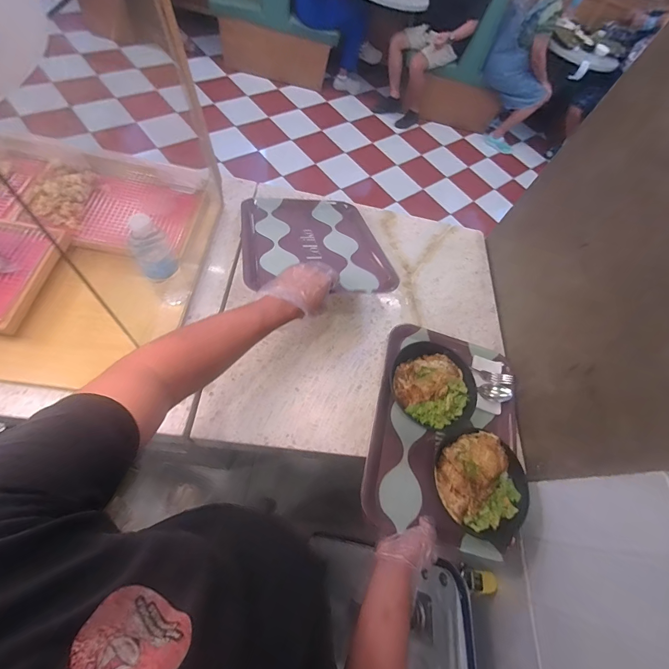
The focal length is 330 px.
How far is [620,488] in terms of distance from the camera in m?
0.50

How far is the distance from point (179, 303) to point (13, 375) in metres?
0.30

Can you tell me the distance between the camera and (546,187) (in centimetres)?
79.2

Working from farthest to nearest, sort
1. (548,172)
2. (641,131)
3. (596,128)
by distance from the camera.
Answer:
(548,172) > (596,128) > (641,131)

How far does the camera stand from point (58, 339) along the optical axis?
615mm

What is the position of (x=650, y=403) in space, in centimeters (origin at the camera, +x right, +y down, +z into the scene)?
(46.3, 10.1, 48.5)

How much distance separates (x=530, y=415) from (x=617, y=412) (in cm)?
20.2

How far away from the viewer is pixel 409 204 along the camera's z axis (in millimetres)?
2489

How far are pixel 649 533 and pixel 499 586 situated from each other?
14.13 inches

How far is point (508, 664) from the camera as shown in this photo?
0.64 metres

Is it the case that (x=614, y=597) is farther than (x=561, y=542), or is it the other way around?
(x=561, y=542)

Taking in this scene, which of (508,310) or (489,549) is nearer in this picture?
(489,549)

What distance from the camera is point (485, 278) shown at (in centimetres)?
92.9

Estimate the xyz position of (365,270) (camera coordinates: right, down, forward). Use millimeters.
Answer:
(69, -142, 727)

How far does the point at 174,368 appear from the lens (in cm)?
39.8

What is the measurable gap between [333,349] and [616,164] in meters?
0.64

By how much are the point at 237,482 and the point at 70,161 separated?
1251mm

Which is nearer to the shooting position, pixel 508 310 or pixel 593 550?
pixel 593 550

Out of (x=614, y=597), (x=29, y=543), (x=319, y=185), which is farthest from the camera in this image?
(x=319, y=185)

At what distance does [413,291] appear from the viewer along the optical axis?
0.86 meters

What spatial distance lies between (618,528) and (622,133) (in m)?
0.68

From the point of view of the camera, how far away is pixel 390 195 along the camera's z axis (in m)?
2.55

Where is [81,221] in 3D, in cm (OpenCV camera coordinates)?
(-52.2, -23.3, 67.3)
